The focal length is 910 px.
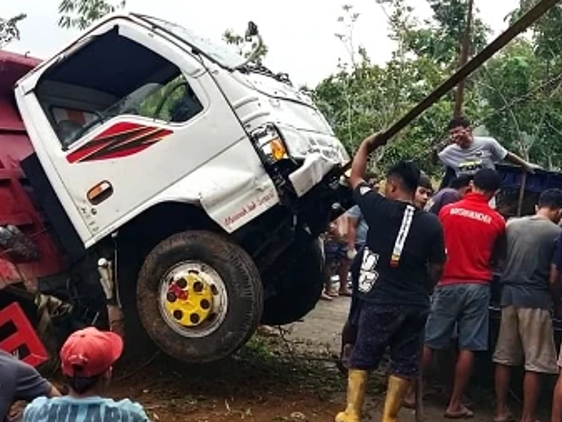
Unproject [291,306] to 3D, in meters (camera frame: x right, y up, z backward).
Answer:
(0.08, -0.77, -7.46)

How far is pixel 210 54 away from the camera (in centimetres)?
606

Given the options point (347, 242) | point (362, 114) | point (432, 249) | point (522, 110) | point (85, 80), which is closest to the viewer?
point (432, 249)

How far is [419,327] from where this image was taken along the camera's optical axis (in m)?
5.60

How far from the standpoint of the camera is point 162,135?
5802 mm

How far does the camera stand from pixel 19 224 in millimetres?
6046

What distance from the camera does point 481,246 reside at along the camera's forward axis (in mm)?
6131

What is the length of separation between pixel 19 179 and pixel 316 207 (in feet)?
6.93

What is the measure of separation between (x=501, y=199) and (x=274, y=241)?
78.4 inches

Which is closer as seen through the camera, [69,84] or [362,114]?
[69,84]

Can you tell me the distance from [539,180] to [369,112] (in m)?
10.6

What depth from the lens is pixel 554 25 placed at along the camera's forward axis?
20.5 m

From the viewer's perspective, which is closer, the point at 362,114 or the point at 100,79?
the point at 100,79

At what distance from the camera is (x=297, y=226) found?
21.2 ft

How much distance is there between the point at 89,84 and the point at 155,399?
2.34 meters

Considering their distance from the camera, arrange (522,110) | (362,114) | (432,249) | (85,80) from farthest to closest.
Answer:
(522,110)
(362,114)
(85,80)
(432,249)

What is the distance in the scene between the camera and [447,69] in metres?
20.0

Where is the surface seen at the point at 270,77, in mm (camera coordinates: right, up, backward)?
(-74, 970, -6614)

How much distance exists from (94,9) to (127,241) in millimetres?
7805

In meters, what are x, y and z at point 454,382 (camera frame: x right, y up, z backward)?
(1.17, -1.17, -6.30)

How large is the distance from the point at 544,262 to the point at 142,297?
260 cm

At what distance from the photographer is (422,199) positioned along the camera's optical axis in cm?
693
